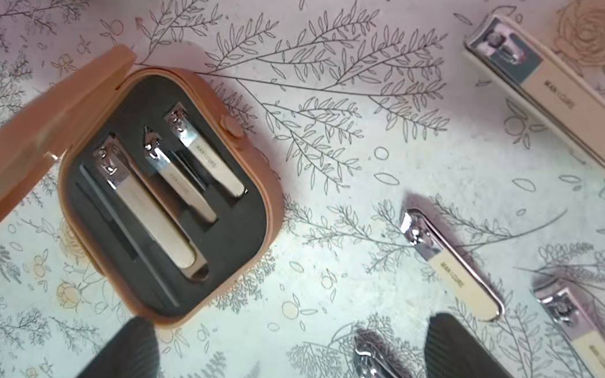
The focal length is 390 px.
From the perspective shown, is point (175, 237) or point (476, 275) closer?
point (476, 275)

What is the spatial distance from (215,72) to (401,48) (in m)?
0.094

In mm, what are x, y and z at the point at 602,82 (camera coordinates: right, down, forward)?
(118, -40, 152)

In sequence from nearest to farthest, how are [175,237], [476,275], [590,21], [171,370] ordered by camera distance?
[590,21] < [476,275] < [175,237] < [171,370]

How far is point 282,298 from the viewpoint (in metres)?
0.215

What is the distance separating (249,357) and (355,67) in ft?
0.515

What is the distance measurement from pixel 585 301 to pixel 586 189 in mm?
44

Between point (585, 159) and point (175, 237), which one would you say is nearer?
point (585, 159)

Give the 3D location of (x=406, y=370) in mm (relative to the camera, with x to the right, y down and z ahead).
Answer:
(50, 79, 205)

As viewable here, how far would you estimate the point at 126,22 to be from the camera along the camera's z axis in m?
0.202

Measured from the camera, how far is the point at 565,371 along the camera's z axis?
0.604 feet

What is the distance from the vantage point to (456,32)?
16.1cm

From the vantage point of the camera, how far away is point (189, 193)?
0.654ft

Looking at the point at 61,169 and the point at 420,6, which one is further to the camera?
the point at 61,169

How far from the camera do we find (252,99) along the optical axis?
7.57 inches

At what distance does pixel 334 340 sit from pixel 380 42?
0.459ft

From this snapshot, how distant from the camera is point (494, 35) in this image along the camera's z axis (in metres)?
0.146

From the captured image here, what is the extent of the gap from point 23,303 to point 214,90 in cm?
20.1

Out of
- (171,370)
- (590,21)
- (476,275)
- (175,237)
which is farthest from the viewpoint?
(171,370)

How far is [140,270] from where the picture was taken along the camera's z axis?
0.219 meters

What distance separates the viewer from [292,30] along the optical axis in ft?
0.585

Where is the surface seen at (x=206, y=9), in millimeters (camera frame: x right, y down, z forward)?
(-50, -86, 187)
